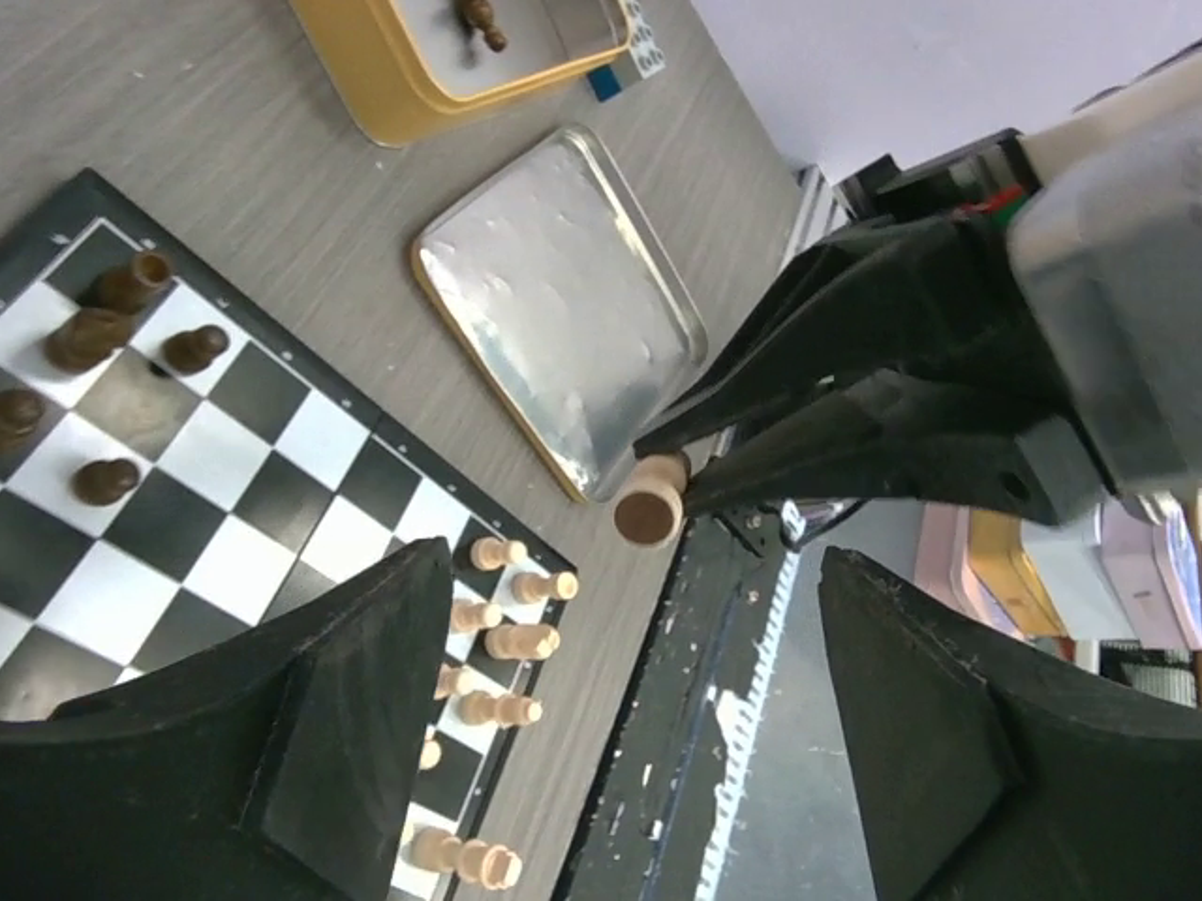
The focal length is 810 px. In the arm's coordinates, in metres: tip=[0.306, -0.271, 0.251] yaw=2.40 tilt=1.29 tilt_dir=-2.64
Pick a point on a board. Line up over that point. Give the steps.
Board: pixel (51, 595)
Where the gripper would land: (628, 552)
Error right in the image ≈ -0.039 m
Error up in the image ≈ 0.003 m
Image right, in the arm's axes = (cos(yaw), sin(yaw)) = (cos(2.40), sin(2.40)) = (-0.737, 0.675)
Image up, in the arm's axes = (-sin(yaw), cos(yaw)) = (-0.675, -0.737)
Move = error right * image right + error up * image up = -0.039 * (-0.737, 0.675) + 0.003 * (-0.675, -0.737) = (0.027, -0.029) m
Target = tip + move = (0.306, -0.271) + (0.027, -0.029) = (0.333, -0.300) m
Length of the move = sqrt(0.027^2 + (-0.029)^2) = 0.040 m
Already lined up (within 0.02 m)? 0.040 >= 0.02, so no
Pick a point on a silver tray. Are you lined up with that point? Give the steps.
Silver tray: pixel (543, 271)
Where the gripper would land: (628, 552)
Error right in the image ≈ 0.176 m, ignoring height (the point only appears left of the landing spot because of the viewpoint)
Error up in the image ≈ 0.210 m
Image right, in the arm's axes = (cos(yaw), sin(yaw)) = (cos(2.40), sin(2.40)) = (-0.737, 0.675)
Image up, in the arm's axes = (-sin(yaw), cos(yaw)) = (-0.675, -0.737)
Move = error right * image right + error up * image up = 0.176 * (-0.737, 0.675) + 0.210 * (-0.675, -0.737) = (-0.271, -0.036) m
Target = tip + move = (0.306, -0.271) + (-0.271, -0.036) = (0.035, -0.307) m
Length of the move = sqrt((-0.271)^2 + (-0.036)^2) = 0.273 m
Lined up (within 0.02 m)? 0.273 >= 0.02, so no
